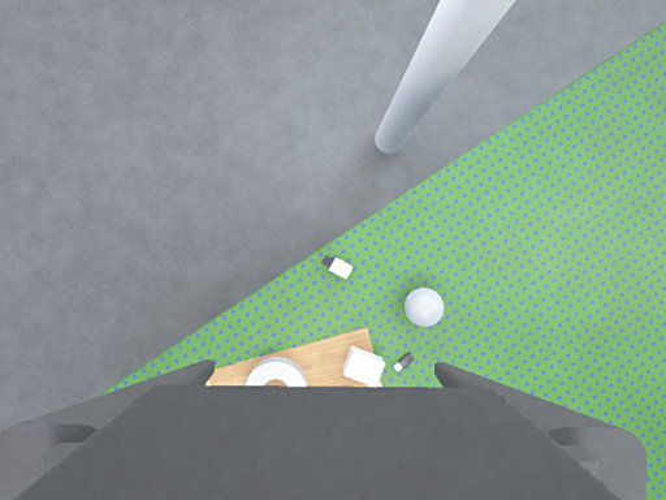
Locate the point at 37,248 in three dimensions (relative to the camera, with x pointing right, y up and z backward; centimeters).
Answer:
(-90.7, 0.6, -101.6)

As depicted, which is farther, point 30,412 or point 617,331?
point 30,412

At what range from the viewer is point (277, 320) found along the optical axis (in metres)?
0.388

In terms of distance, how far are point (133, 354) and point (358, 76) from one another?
1.123 metres

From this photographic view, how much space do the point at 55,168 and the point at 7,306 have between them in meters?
0.446

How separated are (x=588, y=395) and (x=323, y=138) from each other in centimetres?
90.4

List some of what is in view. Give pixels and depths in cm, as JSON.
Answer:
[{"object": "ball", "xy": [424, 306], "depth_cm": 35.3}, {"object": "plug", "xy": [403, 361], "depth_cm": 38.7}, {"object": "USB stick", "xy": [337, 266], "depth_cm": 38.2}, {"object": "block", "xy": [363, 366], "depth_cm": 36.7}]

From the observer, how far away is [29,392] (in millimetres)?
1013

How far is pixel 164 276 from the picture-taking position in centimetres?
103.1

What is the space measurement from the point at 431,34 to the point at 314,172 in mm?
573

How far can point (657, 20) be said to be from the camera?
1097mm

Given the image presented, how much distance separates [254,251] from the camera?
1.042m

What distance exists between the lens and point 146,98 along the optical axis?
1.030 meters

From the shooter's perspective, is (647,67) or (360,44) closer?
(647,67)

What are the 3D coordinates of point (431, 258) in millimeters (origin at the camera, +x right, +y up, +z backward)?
(117, -10, -396)

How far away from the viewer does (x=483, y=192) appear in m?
0.398

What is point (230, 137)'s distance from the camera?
1.040m

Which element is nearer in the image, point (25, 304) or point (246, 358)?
point (246, 358)
